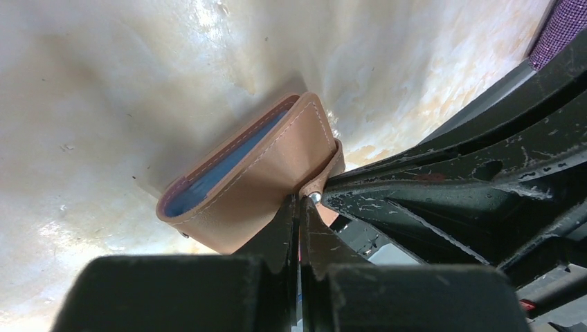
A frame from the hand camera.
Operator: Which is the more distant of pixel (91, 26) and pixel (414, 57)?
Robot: pixel (414, 57)
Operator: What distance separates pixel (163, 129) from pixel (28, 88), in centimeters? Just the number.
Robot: 3.6
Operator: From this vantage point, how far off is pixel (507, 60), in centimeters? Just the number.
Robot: 27.2
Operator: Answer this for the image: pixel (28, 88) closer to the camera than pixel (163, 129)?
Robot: Yes
